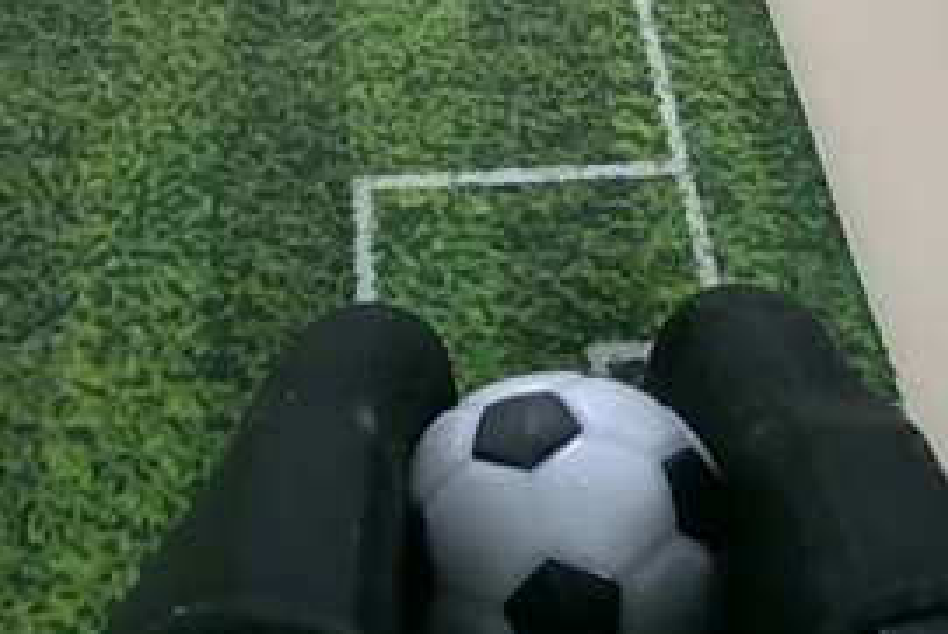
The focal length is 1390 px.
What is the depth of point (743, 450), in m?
0.08
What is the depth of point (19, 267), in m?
0.12
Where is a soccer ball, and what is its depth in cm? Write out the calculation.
Location: (561, 544)
Edge pixels: (429, 559), (718, 539)
Span in the image = sqrt((718 - 429)^2 + (559 - 539)^2) = 290 px
Actual span: about 1.6 cm
Distance from the camera = focal length * actual span / span in the image = 1390 * 1.6 / 290 = 7.7 cm
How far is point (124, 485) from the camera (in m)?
0.10
